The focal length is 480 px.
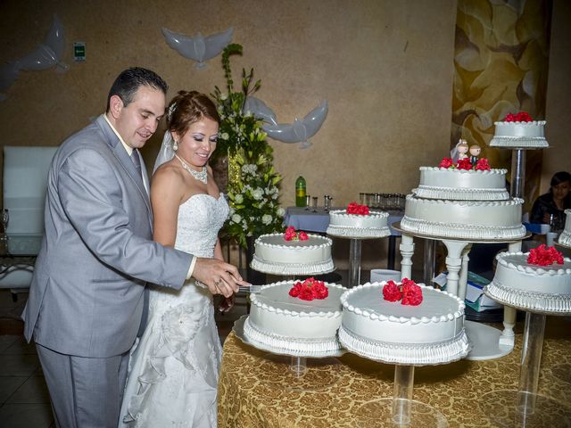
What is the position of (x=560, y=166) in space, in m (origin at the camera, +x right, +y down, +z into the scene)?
(4.50, -0.78, 7.82)

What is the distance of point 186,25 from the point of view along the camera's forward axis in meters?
7.28

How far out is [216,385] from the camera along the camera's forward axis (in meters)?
2.53

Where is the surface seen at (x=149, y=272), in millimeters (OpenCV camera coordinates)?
(-566, 243, 1990)

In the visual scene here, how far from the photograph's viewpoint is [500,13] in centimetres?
724

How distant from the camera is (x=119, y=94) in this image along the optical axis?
2.06m

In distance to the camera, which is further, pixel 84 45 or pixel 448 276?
pixel 84 45

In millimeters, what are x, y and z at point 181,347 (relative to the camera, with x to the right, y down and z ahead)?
(-542, 695, 2494)

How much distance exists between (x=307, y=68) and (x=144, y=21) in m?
2.57

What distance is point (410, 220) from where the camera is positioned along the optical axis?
94.0 inches

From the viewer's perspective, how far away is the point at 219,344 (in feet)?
9.16

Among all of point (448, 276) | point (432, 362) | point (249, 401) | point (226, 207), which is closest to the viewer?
point (432, 362)

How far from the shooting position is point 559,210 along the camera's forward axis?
6004 mm

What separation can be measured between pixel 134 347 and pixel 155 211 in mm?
740

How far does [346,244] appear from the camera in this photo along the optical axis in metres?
7.71

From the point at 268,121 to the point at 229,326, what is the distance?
11.4 ft

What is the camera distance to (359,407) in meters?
1.68

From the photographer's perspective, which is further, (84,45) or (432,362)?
(84,45)

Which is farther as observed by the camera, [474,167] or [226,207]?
[226,207]

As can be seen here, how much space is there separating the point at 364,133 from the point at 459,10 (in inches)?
93.4

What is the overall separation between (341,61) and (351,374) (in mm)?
6331

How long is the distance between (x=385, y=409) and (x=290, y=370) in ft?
1.43

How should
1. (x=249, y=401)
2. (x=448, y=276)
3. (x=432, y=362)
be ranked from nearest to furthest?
(x=432, y=362) → (x=249, y=401) → (x=448, y=276)
